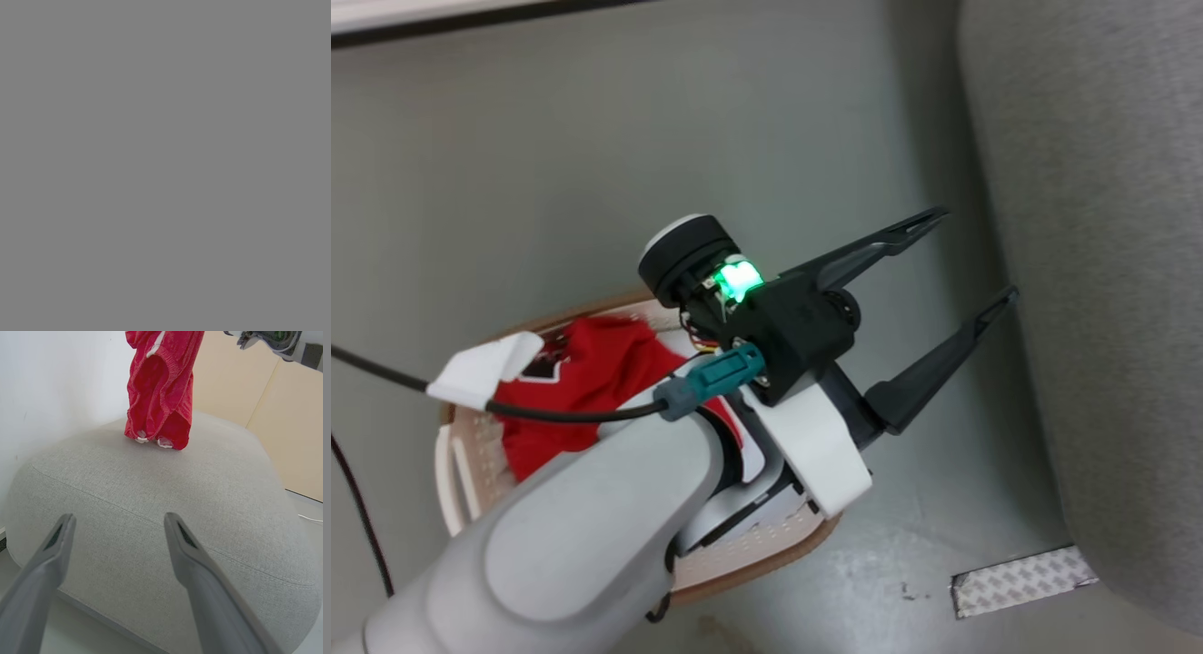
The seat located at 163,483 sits 380 mm from the camera.
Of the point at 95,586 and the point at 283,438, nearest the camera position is the point at 95,586.
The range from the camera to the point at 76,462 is 368 mm.
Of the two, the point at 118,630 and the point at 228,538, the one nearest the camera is the point at 228,538.
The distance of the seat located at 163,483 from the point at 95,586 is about 212 mm.
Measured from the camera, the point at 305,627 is 334 mm away.
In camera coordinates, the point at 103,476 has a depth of 358 mm.
